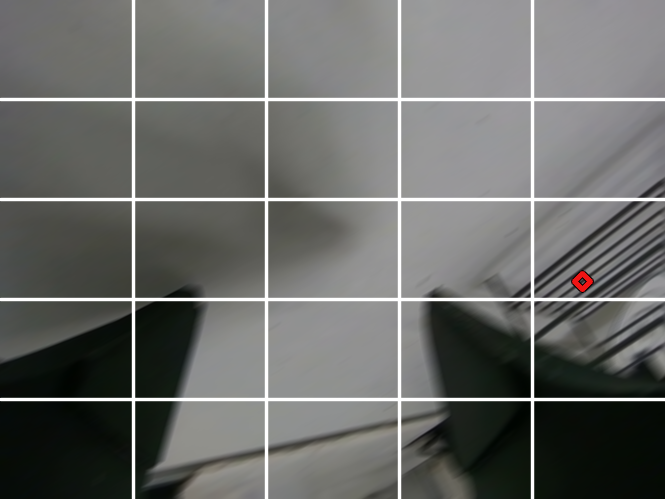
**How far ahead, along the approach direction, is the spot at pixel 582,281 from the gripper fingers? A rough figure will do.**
14 cm

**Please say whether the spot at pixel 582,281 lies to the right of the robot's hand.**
yep

